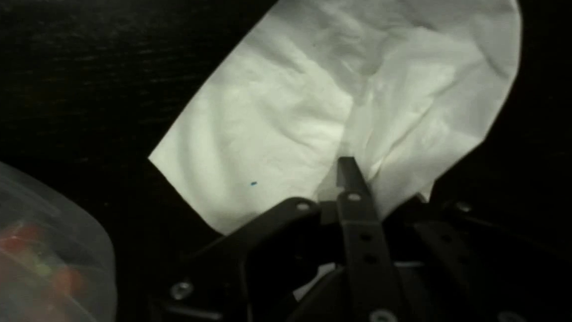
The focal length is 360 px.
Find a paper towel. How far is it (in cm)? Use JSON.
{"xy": [266, 108], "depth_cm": 15.7}
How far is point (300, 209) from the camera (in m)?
0.118
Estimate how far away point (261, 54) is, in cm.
15.4
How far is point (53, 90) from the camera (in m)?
0.159
